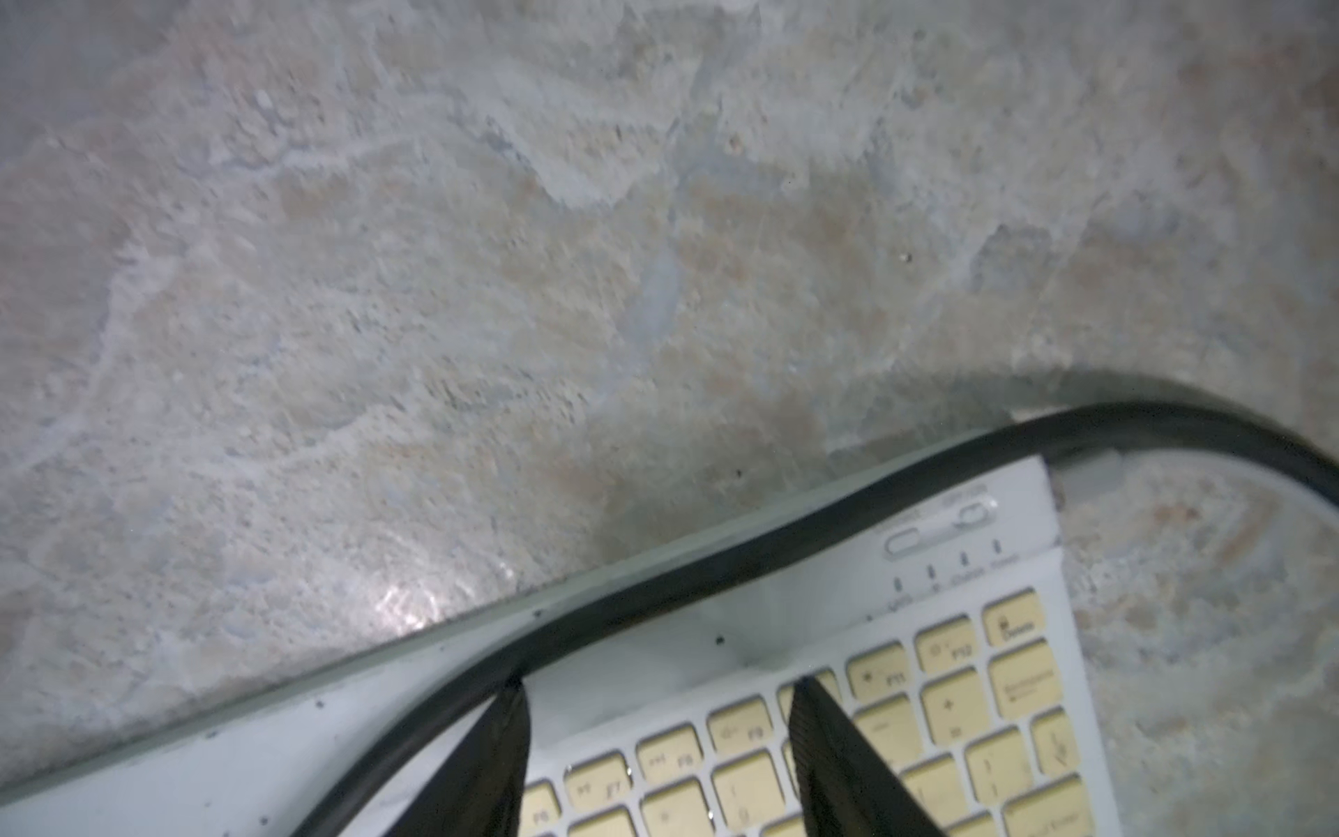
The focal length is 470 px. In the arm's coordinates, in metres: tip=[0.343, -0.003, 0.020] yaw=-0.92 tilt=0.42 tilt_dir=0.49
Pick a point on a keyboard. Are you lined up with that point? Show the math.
Keyboard: at (950, 669)
Going straight down, the gripper lands at: (656, 651)
Gap right in the picture ≈ 0.073 m
Gap up in the picture ≈ -0.008 m
Picture right, in the arm's axes = (cos(yaw), sin(yaw)) = (cos(-0.92), sin(-0.92)) = (0.606, -0.796)
Picture up, in the arm's axes = (-sin(yaw), cos(yaw)) = (0.796, 0.606)
Move = gap right * picture right + gap up * picture up = 0.073 * (0.606, -0.796) + (-0.008) * (0.796, 0.606) = (0.038, -0.063) m
Target = tip + move = (0.343, -0.003) + (0.038, -0.063) = (0.381, -0.066) m
Length of the move = sqrt(0.038^2 + (-0.063)^2) = 0.074 m
Lined up (within 0.02 m)? 0.074 >= 0.02, so no
